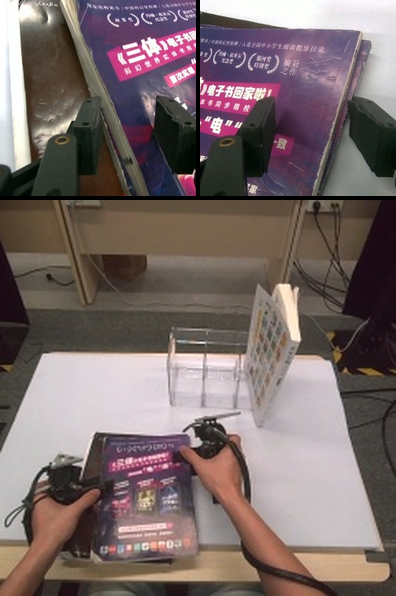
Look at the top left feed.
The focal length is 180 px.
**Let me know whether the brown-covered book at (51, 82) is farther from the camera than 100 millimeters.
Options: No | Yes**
Yes

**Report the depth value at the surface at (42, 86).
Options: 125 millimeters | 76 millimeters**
125 millimeters

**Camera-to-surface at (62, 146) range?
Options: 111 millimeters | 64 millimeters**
64 millimeters

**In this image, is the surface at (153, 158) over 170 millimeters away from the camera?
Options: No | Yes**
No

